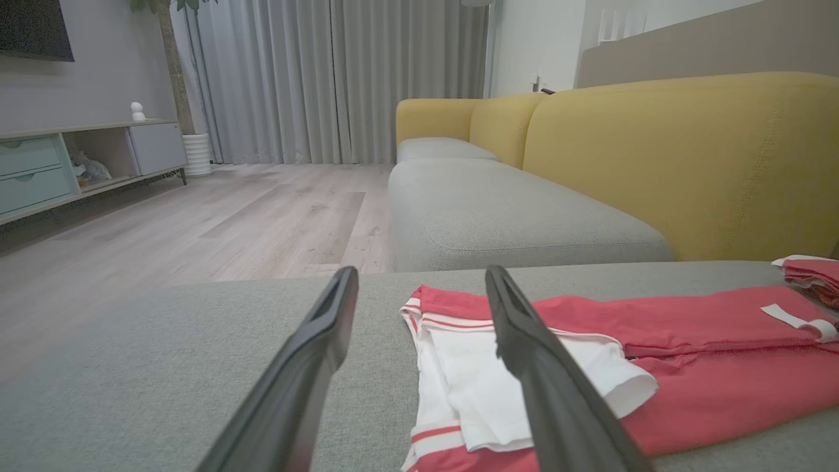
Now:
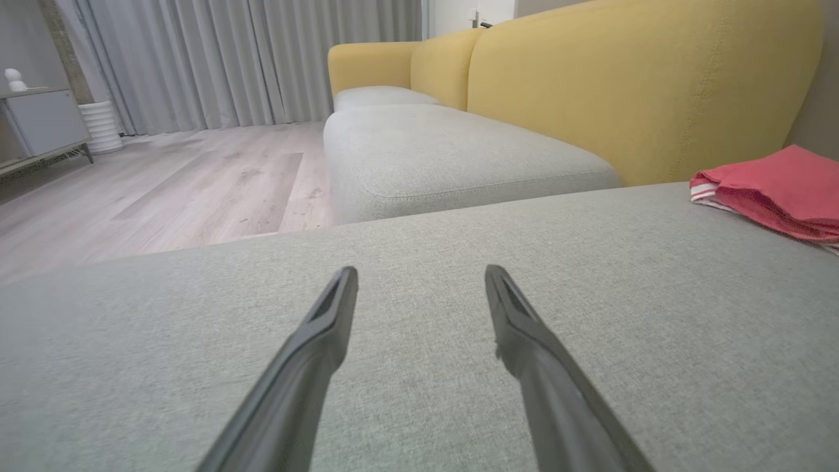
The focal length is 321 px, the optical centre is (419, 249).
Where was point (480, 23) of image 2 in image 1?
[540, 89]
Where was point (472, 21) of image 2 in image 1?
[533, 84]
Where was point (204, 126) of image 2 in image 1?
[281, 160]
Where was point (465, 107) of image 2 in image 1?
[521, 165]
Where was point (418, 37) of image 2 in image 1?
[479, 93]
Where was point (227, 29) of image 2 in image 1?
[312, 81]
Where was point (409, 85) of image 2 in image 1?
[468, 138]
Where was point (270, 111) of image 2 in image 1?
[339, 152]
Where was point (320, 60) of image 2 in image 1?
[388, 108]
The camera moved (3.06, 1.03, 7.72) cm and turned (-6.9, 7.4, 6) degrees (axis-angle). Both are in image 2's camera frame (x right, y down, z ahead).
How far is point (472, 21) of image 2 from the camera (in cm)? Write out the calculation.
Same point in image 1: (533, 84)
Lens distortion: small
Corrected for the turn = (533, 84) rotated by (6.9, -7.4, -6) degrees = (474, 29)
Shift in y = 29 - 21 = 8 px, too small to triangulate
Depth ~ 200.8 cm
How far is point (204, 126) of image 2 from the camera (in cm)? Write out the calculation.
Same point in image 1: (281, 160)
Lens distortion: small
Corrected for the turn = (281, 160) rotated by (6.9, -7.4, -6) degrees = (210, 128)
Shift in x = 210 - 204 = 6 px, too small to triangulate
Depth ~ 310.1 cm
